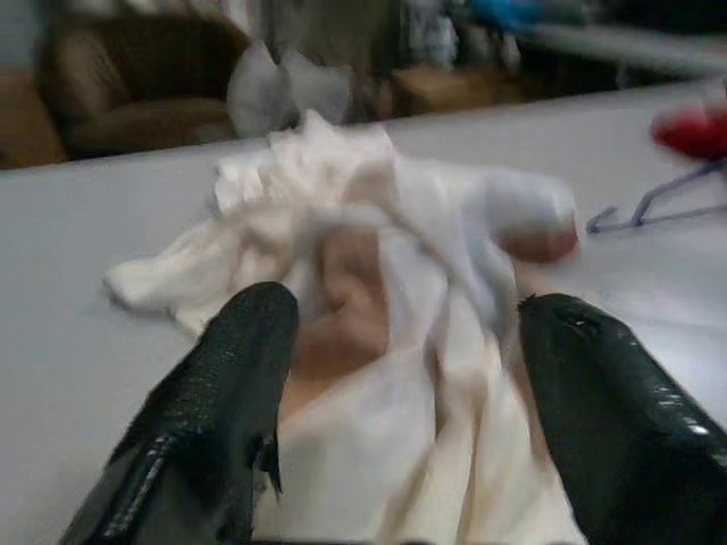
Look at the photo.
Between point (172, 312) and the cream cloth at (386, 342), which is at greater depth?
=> point (172, 312)
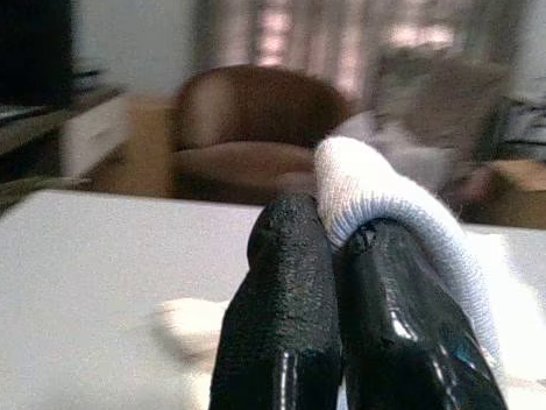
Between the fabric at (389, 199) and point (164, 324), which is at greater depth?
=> point (164, 324)
